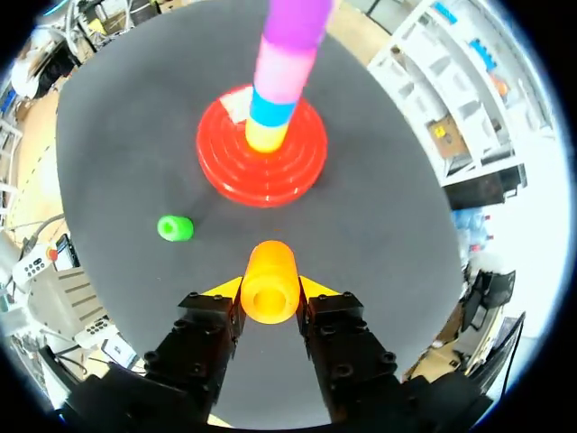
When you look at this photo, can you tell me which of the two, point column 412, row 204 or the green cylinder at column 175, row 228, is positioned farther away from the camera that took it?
point column 412, row 204

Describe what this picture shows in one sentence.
A gripper holds an orange cylinder above a dark grey table, where a small green cylinder lies near a stack of colourful pieces rising from a round red base.

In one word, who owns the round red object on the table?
Unknown

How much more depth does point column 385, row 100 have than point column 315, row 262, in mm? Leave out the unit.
56

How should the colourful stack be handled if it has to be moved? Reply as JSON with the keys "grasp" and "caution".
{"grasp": "hold the base and steady the stack", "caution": "move it slowly and keep it upright so the pieces don't topple"}

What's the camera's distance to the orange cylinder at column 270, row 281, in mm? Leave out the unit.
87

